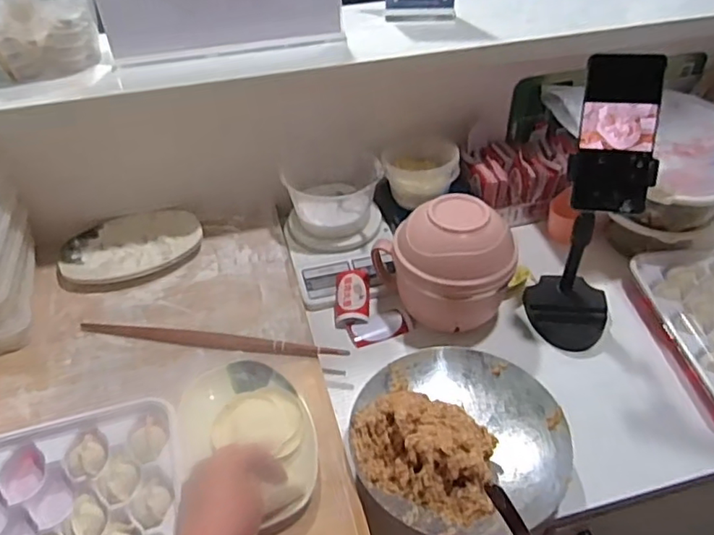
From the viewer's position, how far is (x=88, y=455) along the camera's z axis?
1.938 feet

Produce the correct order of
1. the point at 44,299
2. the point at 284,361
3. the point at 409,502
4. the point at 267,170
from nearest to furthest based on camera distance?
the point at 409,502 → the point at 284,361 → the point at 44,299 → the point at 267,170

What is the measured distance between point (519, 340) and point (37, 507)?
0.573 metres

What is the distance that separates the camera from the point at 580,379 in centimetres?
69.1

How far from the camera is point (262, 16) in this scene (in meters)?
0.764

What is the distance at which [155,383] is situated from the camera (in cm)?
69.0

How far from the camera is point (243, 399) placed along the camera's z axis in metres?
0.635

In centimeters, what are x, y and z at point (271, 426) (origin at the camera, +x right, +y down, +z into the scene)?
(-9.1, 16.9, 61.3)

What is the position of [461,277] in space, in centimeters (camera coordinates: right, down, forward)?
(12.6, 1.3, 69.4)

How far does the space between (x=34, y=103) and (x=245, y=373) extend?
0.402 meters

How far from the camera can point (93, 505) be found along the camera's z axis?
1.811 ft

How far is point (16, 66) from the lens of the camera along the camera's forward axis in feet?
2.295

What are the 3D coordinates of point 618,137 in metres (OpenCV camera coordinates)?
(0.271, -0.135, 0.596)

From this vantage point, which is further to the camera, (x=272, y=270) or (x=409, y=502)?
(x=272, y=270)

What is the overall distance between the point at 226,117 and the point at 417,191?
12.45 inches

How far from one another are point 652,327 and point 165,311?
2.098 feet

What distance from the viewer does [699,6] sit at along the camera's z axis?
3.821 feet

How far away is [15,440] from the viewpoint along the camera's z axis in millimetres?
611

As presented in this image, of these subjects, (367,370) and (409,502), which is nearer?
(409,502)

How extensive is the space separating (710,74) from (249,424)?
0.923 meters

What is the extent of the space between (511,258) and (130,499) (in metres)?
0.496

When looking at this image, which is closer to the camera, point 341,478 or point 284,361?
point 341,478

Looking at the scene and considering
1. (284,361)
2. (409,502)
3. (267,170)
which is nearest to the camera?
(409,502)
